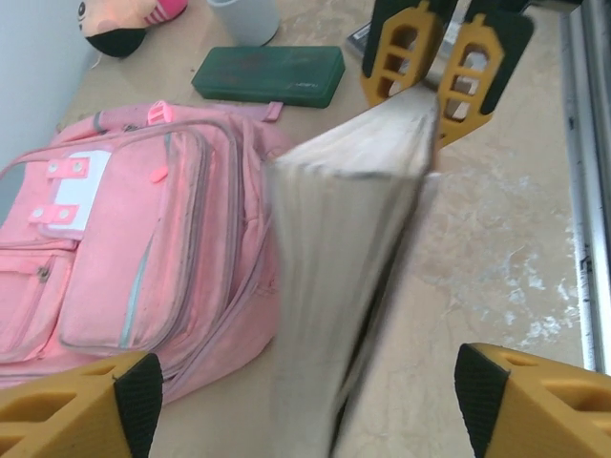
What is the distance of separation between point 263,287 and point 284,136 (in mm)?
173

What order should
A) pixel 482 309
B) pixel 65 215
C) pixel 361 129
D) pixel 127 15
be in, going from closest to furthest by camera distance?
1. pixel 361 129
2. pixel 482 309
3. pixel 65 215
4. pixel 127 15

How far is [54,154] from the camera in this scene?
458 millimetres

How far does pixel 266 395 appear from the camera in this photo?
311 mm

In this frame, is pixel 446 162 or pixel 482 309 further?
pixel 446 162

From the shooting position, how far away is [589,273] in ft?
0.880

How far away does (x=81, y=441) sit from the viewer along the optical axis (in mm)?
64

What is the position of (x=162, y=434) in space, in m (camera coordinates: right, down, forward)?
(-0.123, 0.185, 0.327)

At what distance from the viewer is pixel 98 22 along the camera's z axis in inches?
21.75

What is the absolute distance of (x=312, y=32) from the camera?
48.7cm

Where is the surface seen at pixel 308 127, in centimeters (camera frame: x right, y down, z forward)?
(0.8, -11.2, 41.9)

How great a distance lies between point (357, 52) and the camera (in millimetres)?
435

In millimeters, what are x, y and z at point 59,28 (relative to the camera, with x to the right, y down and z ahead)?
(-440, -361, 669)

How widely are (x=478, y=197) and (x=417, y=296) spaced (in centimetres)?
10.2

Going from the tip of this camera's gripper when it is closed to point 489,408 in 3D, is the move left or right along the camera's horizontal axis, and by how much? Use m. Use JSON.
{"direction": "right", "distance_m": 0.039}

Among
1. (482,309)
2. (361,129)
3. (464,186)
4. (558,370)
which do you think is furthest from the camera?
(464,186)

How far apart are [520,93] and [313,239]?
35.9 cm

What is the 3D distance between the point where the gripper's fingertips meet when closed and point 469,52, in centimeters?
13.8

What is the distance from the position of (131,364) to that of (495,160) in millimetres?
335

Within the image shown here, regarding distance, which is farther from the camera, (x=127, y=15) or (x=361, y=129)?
(x=127, y=15)

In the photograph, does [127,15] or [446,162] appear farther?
[127,15]

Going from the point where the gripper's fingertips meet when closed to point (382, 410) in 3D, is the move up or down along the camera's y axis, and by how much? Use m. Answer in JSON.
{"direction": "down", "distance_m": 0.103}

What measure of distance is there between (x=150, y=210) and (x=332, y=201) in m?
0.321

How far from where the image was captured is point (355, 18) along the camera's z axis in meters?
0.470

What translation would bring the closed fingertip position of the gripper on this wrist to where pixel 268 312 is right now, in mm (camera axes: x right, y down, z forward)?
(-28, 36, 210)

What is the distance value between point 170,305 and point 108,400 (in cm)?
23.8

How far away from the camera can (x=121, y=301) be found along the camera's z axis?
0.320m
